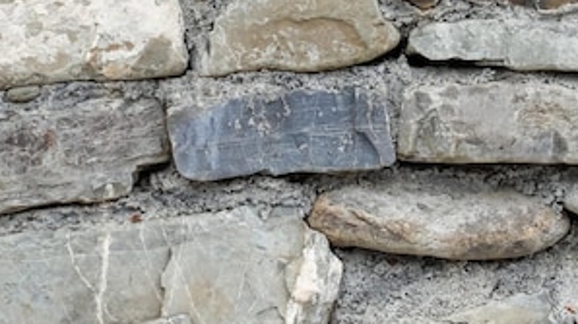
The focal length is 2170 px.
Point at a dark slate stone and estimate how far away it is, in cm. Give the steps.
Location: (282, 134)
Edge pixels: (171, 140), (388, 129)
Size in the image = √((388 - 171)² + (140 - 129)²) = 217 px
True size ≈ 20.1 cm
Depth = focal length · true size / size in the image = 2170 · 20.1 / 217 = 201.0 cm
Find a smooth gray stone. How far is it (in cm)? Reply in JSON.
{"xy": [24, 162], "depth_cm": 197.4}
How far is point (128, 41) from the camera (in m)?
1.99
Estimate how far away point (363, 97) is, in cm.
201.4
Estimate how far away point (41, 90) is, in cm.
198.5
